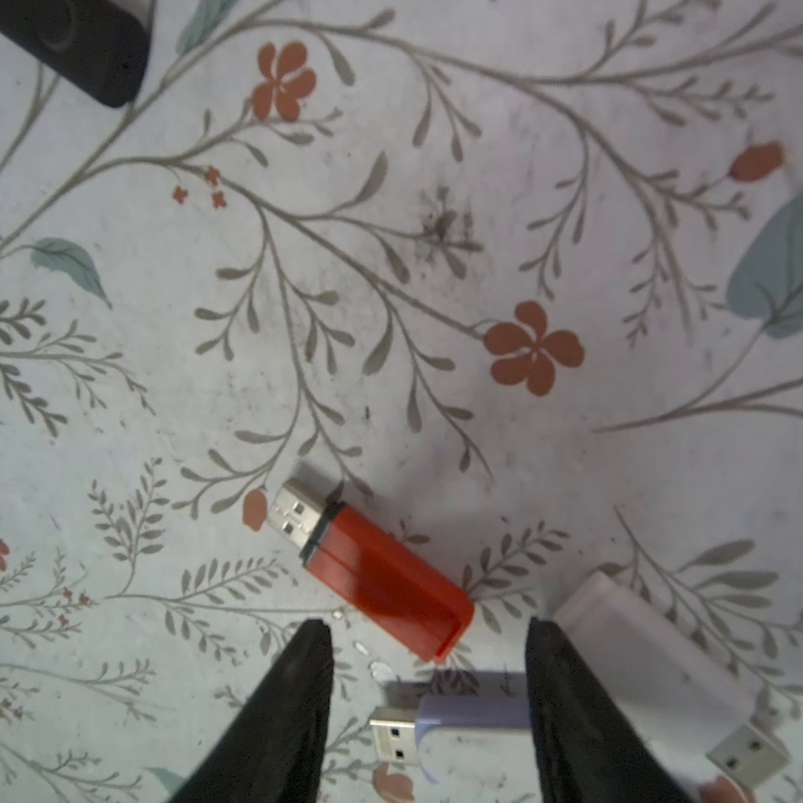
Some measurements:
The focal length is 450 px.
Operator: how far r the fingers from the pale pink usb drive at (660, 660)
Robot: 46 millimetres
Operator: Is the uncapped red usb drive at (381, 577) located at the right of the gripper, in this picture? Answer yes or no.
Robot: No
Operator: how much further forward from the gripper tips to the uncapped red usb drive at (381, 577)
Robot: 12 millimetres
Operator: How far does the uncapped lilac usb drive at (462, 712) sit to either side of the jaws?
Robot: Right by 7 millimetres
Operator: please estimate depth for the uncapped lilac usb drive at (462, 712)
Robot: 106 millimetres
